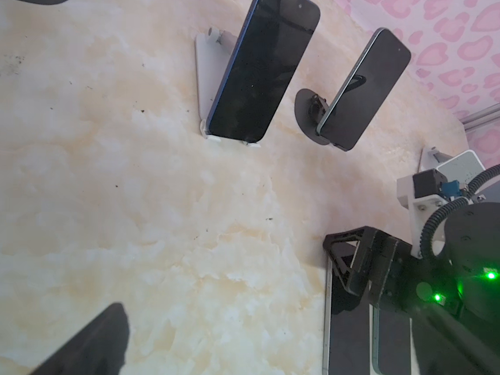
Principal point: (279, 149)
### camera frame (x forward, y right, z up): where is the phone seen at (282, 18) relative to the fingertip point, in metres?
(0.175, 0.012, 0.164)

